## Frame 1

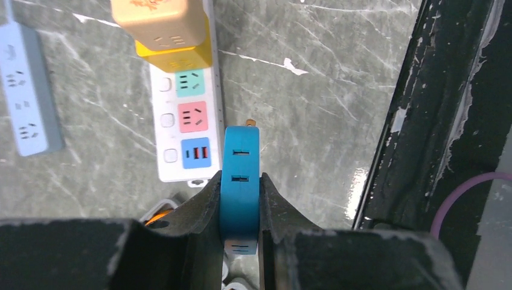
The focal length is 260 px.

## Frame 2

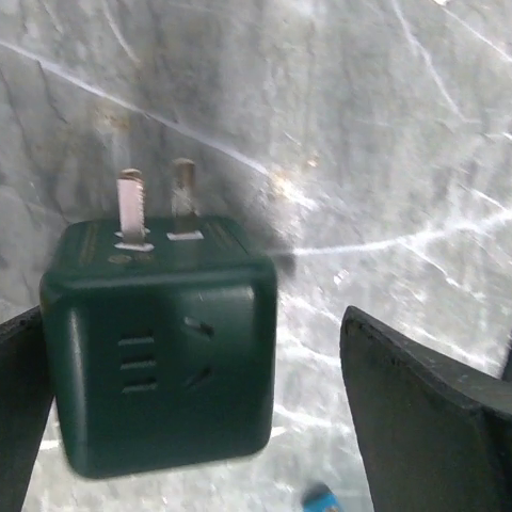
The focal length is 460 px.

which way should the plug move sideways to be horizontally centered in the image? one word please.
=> right
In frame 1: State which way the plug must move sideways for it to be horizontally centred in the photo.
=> right
